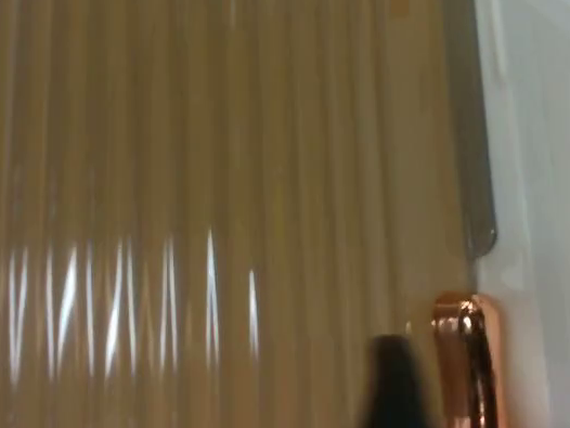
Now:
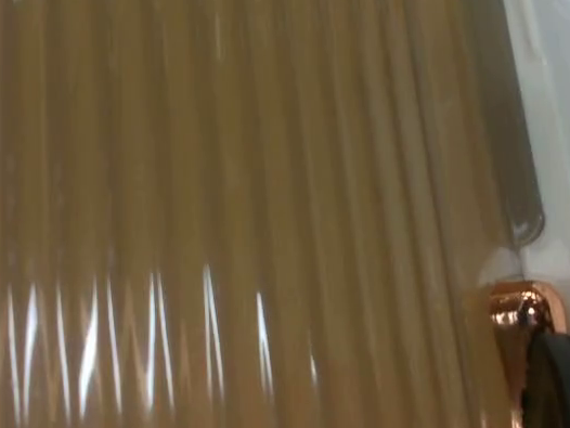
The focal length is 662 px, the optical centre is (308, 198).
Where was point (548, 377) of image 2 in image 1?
on the gripper
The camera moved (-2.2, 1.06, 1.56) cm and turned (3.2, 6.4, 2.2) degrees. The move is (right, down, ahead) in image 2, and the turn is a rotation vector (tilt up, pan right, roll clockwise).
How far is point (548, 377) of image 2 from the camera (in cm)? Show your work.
In image 1: it moves with the camera, so can't triangulate
Estimated depth ≈ 10.7 cm
